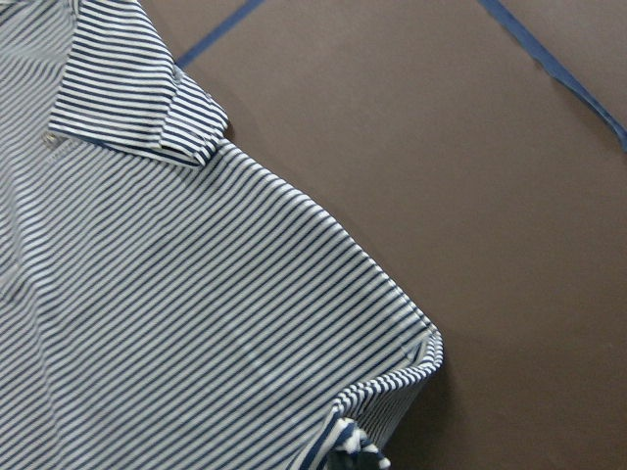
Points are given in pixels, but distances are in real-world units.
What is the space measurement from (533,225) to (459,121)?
0.084 m

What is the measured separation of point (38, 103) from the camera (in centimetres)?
39.1

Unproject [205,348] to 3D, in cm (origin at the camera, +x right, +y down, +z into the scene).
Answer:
(-7.6, 8.0, 31.4)

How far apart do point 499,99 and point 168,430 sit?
318mm

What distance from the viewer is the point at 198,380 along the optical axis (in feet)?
1.022

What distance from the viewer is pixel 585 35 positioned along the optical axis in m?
0.297

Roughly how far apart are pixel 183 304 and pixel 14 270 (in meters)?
0.153

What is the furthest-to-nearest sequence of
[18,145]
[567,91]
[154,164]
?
[18,145] → [154,164] → [567,91]

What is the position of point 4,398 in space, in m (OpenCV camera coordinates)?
(-0.237, 0.126, 0.344)

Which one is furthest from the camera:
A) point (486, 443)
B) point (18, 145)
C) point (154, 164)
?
point (18, 145)

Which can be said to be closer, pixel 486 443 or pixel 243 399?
pixel 486 443

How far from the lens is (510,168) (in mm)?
294

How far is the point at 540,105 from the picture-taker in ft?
0.972

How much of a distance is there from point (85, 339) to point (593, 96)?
38.9 cm

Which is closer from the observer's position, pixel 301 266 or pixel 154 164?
pixel 301 266

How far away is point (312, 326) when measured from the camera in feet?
0.990

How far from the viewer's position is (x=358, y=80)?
328mm

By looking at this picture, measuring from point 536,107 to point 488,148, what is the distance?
0.041 meters

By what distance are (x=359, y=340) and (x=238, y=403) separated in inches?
3.61

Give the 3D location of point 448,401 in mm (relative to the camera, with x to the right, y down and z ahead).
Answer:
(82, 104, 279)

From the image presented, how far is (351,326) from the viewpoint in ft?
0.972

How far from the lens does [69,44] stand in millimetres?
394

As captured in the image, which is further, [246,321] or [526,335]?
[246,321]
